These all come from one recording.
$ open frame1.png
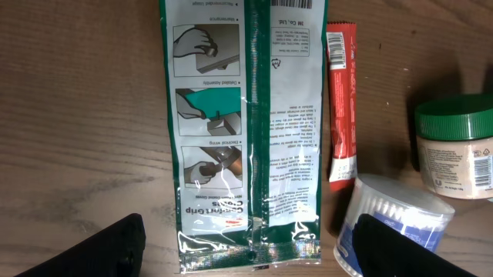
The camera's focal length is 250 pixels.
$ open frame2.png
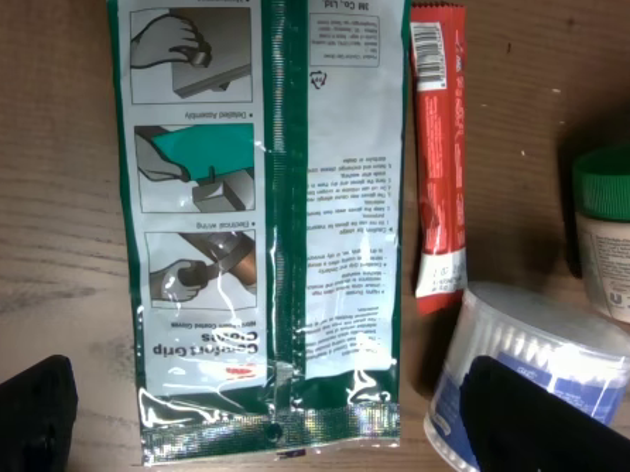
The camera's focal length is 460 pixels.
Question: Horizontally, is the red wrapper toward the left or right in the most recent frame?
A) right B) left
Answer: A

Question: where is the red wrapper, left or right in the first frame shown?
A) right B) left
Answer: A

